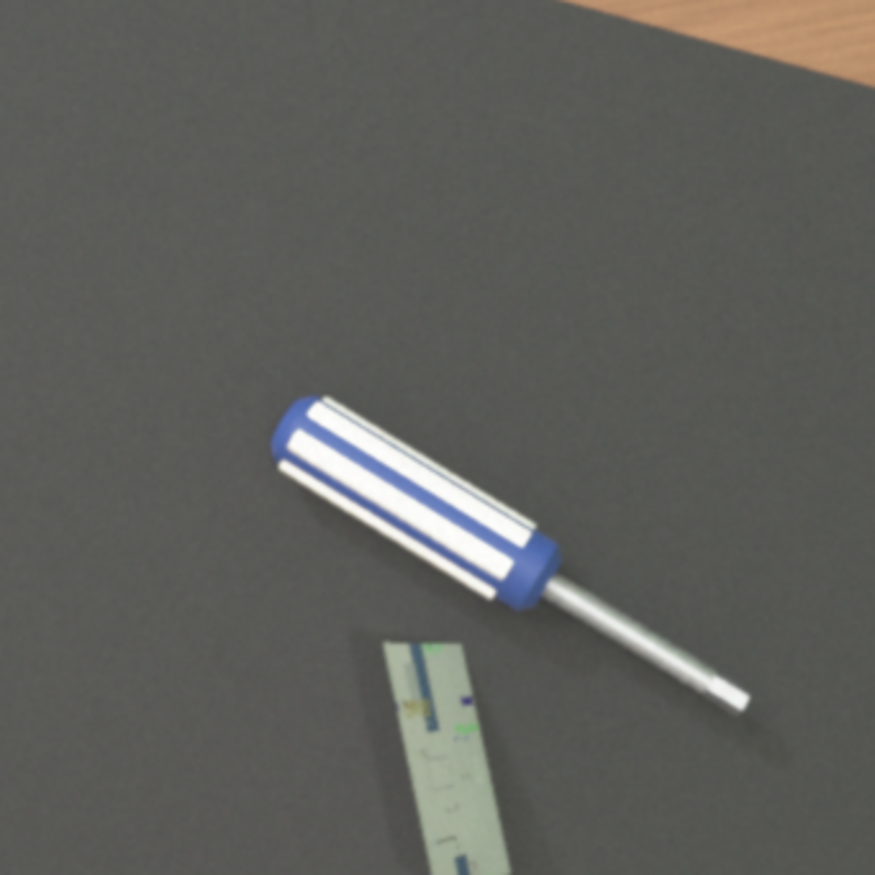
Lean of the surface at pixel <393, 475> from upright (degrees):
82
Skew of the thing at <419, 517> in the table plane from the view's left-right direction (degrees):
32
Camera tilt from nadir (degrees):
10
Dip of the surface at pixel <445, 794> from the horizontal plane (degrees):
72
